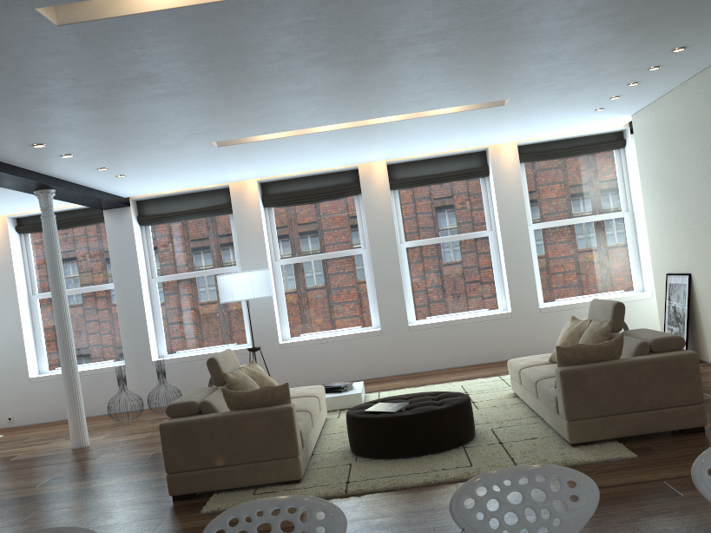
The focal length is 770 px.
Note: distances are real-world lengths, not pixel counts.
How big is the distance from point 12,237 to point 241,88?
6.68 meters

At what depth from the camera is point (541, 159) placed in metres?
11.0

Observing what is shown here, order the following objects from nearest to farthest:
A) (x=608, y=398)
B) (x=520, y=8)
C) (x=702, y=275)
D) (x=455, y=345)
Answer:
(x=520, y=8)
(x=608, y=398)
(x=702, y=275)
(x=455, y=345)

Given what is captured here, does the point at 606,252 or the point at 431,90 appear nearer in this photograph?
the point at 431,90

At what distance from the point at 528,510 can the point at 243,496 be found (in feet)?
6.91

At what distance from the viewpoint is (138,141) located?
7259 millimetres

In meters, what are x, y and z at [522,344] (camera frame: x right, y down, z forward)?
(2.33, 1.09, 10.74)

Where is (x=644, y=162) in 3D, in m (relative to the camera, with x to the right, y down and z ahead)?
(3.56, -1.28, 9.49)

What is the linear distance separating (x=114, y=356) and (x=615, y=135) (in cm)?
792

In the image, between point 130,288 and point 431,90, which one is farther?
point 130,288

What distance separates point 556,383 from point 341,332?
5553 mm

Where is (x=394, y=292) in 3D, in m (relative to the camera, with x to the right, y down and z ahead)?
(0.55, 0.37, 10.81)

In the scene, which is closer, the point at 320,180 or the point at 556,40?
the point at 556,40

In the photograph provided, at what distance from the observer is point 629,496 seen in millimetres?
4376

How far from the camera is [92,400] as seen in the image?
1095cm

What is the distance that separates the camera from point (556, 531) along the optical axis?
218 cm

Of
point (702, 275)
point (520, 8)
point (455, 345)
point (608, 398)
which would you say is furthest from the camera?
point (455, 345)

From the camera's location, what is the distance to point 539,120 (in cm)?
913

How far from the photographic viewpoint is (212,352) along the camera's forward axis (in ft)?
36.2

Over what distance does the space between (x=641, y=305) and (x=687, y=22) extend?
5674mm

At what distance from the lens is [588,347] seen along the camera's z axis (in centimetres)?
562

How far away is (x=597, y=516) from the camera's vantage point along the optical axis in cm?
411

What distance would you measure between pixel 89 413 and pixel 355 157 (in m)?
5.25
